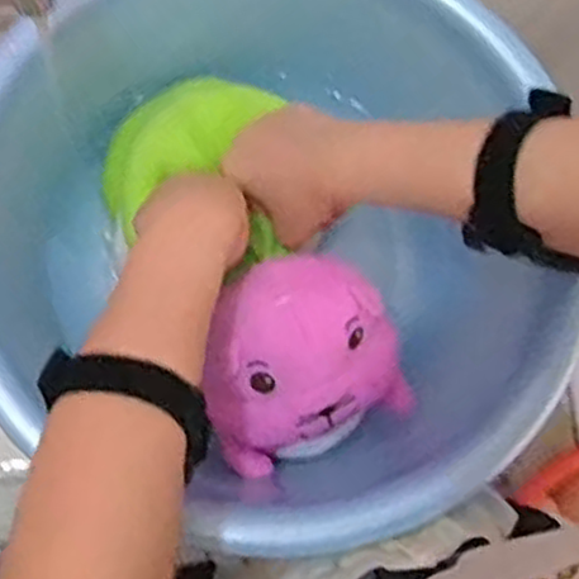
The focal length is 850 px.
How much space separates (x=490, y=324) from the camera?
1.966 ft

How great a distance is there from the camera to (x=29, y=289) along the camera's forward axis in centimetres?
56.1

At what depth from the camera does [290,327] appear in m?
0.485

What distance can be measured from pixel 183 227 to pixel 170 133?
14.3cm

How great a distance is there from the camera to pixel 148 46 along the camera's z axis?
1.985ft

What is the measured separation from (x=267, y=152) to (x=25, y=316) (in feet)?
0.622

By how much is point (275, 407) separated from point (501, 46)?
0.890 ft

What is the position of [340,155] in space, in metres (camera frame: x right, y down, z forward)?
(0.028, -0.076, 0.477)

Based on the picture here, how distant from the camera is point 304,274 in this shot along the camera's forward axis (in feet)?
1.658

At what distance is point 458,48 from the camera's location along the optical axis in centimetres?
56.6

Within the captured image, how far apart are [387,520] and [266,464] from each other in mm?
84

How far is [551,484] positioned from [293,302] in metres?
0.757

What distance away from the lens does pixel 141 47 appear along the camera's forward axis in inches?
23.78

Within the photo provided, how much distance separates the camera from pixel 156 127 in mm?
572

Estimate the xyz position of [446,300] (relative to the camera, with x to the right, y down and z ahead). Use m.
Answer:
(0.109, 0.005, 0.628)

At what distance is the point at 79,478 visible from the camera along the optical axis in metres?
0.323

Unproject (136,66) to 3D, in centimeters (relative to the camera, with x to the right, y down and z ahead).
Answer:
(-11.5, -16.7, 61.6)
